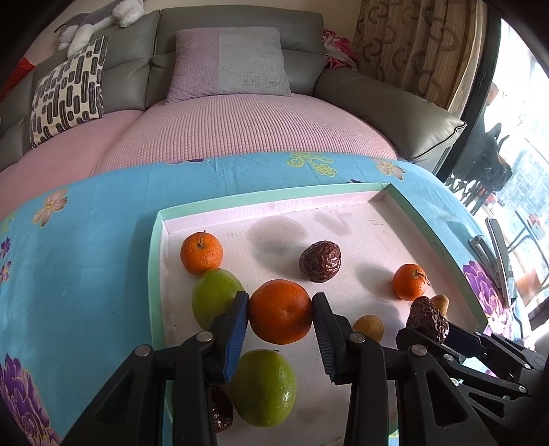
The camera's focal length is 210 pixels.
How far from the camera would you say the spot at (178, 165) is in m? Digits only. 0.255
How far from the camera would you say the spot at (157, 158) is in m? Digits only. 0.292
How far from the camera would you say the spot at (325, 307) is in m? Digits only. 0.096
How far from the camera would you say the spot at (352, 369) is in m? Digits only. 0.061
